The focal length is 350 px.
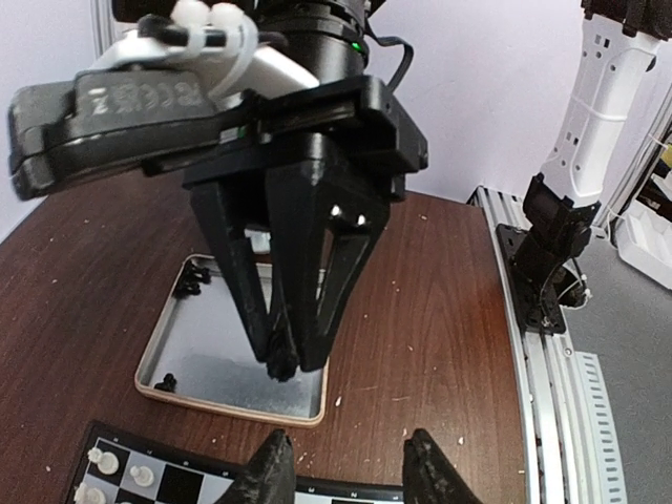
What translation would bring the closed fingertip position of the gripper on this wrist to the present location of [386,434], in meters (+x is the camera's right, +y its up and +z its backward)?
(0.034, -0.095, -0.185)

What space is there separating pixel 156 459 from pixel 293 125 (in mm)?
255

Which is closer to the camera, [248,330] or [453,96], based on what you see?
[248,330]

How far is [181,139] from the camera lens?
0.245 ft

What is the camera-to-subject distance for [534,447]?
0.902ft

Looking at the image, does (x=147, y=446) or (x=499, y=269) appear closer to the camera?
(x=147, y=446)

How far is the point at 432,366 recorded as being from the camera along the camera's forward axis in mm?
332

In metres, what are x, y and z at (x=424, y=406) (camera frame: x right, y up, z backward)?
(0.073, -0.133, -0.300)

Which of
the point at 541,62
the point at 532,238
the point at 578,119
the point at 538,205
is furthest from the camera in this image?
the point at 541,62

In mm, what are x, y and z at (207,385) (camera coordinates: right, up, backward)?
(-122, -109, -284)

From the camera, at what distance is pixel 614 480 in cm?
24.3

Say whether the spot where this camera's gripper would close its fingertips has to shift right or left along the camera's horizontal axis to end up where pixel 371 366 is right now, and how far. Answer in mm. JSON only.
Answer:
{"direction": "right", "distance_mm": 23}

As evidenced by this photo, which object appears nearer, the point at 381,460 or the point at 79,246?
the point at 381,460

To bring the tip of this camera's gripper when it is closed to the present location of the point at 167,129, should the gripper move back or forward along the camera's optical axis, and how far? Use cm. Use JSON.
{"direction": "back", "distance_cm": 2.3}

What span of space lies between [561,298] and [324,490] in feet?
1.25

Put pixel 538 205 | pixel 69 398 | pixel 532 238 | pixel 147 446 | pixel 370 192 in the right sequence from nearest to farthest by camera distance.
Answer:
1. pixel 370 192
2. pixel 147 446
3. pixel 69 398
4. pixel 538 205
5. pixel 532 238

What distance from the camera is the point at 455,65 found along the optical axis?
1.545 ft

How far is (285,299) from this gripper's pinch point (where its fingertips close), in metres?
0.05

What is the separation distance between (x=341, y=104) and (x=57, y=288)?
16.14 inches

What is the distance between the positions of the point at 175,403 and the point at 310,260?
0.23 metres

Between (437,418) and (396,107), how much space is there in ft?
0.90

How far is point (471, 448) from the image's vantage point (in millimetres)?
273

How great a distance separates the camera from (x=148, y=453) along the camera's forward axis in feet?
0.71

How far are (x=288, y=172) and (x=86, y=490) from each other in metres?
0.26

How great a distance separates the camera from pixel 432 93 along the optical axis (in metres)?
0.51

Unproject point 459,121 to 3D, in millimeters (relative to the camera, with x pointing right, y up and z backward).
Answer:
(189, 233, -535)

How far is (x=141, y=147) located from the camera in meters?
0.07
